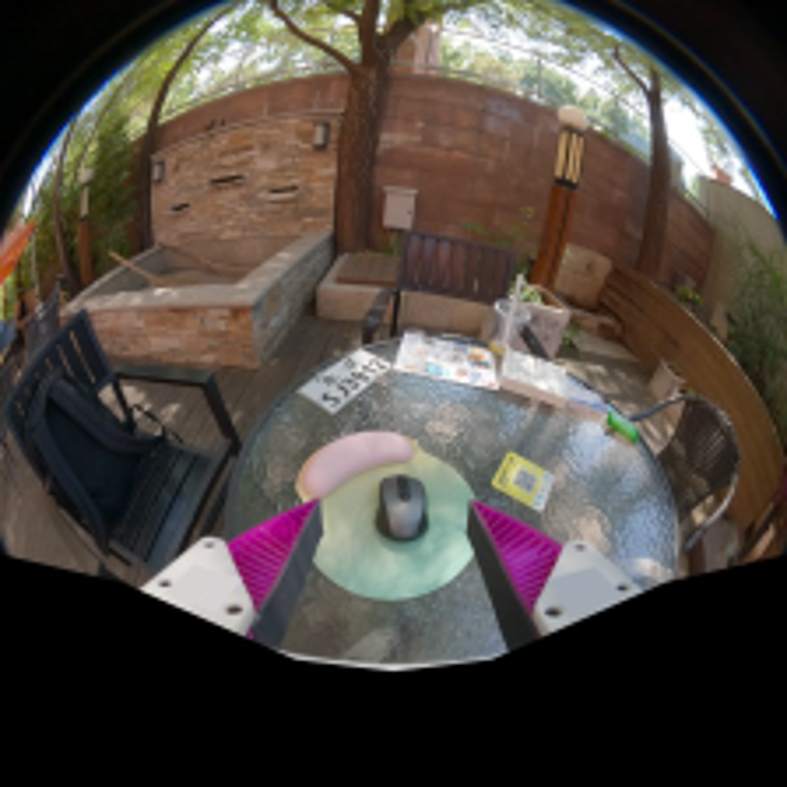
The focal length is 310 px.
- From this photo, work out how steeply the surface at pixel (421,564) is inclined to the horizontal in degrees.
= 1
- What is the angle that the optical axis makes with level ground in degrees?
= 39
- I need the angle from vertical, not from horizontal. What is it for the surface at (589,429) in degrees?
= 90
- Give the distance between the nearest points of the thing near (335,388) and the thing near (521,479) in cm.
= 26.3
